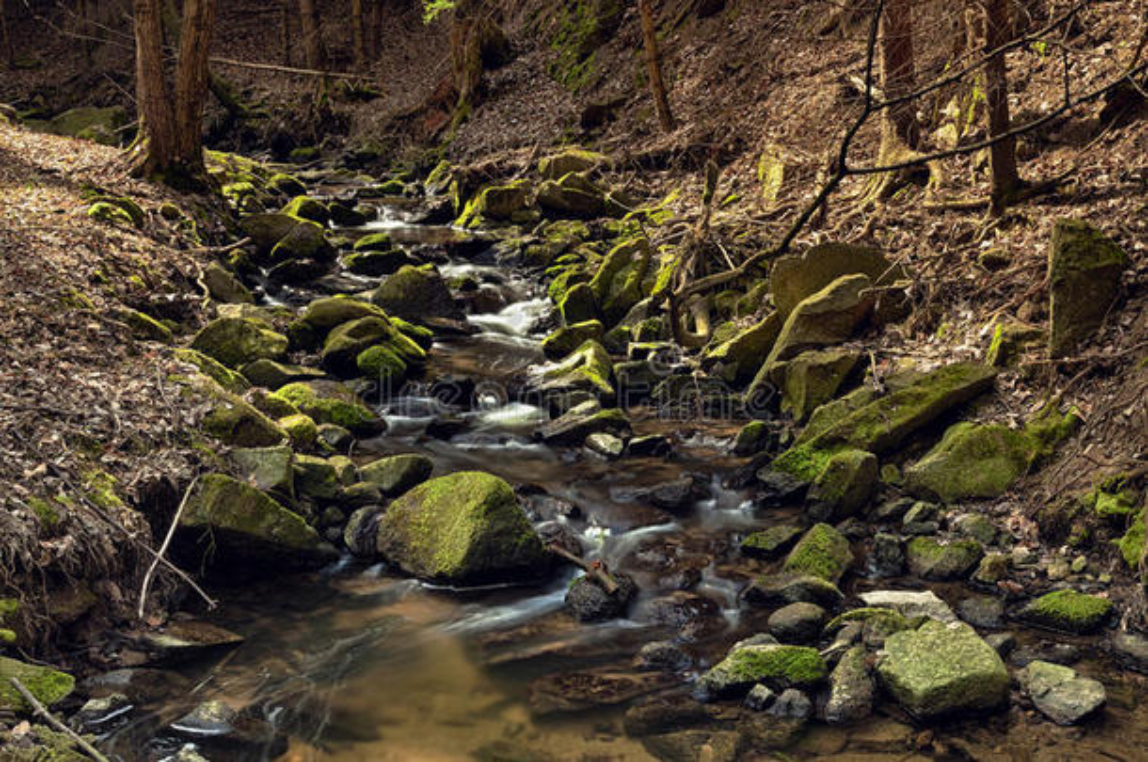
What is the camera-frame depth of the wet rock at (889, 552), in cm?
644.9
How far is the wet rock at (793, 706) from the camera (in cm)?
484.4
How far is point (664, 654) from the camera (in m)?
5.59
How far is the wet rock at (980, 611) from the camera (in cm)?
564.1
